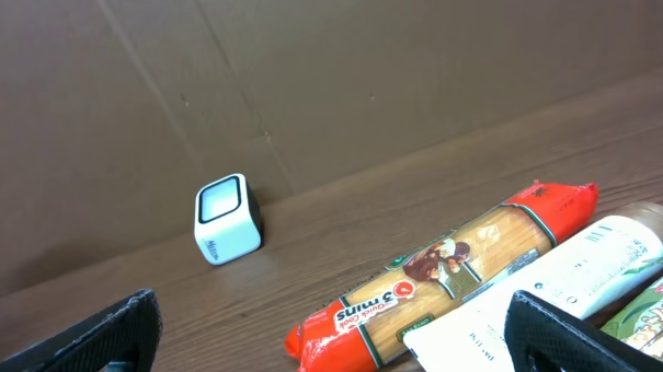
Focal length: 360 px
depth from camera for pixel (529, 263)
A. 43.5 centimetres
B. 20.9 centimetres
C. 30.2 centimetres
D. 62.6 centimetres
C. 30.2 centimetres

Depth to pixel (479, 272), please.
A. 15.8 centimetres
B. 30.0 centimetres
B. 30.0 centimetres

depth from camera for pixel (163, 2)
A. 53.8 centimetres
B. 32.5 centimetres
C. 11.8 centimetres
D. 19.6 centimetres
A. 53.8 centimetres

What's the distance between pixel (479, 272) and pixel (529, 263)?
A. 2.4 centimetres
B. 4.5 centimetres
B. 4.5 centimetres

